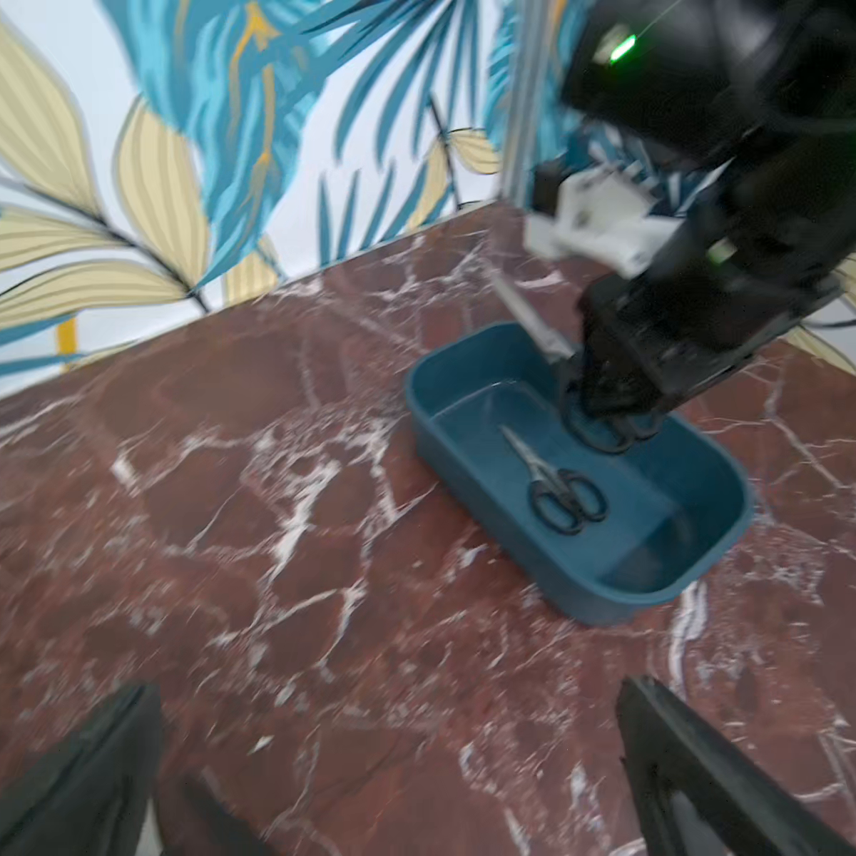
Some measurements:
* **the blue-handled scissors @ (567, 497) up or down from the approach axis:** down
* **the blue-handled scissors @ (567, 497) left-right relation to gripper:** right
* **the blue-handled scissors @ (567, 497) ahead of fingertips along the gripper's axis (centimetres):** 26.6
